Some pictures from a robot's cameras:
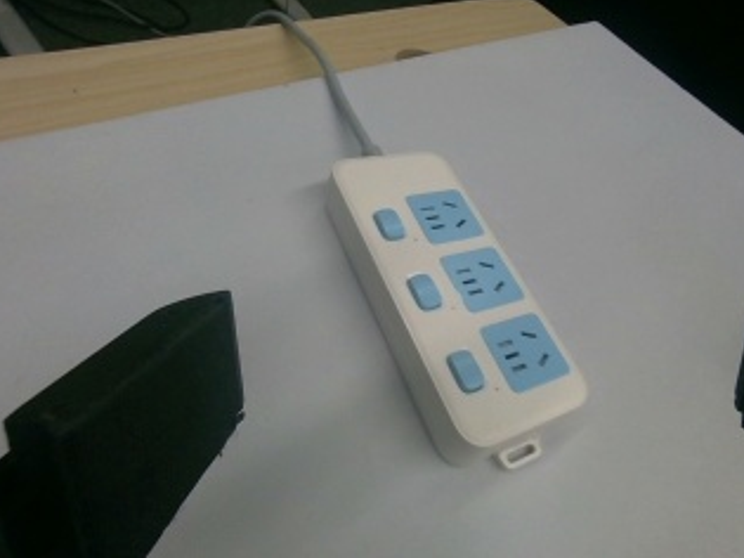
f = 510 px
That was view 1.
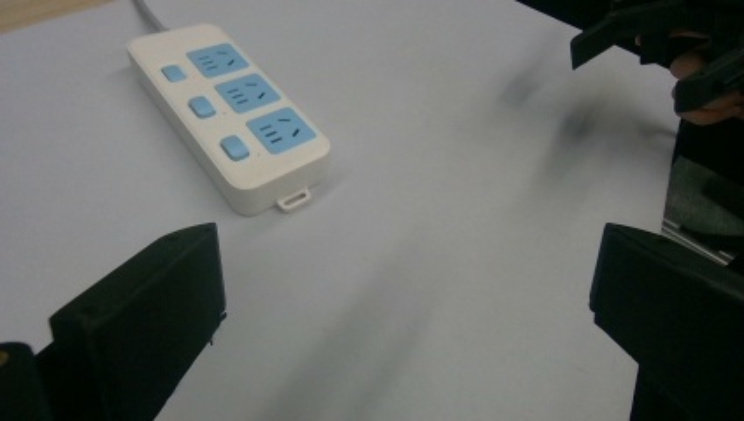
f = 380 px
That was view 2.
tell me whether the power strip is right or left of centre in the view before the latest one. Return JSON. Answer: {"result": "right"}
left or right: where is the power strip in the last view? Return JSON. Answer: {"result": "left"}
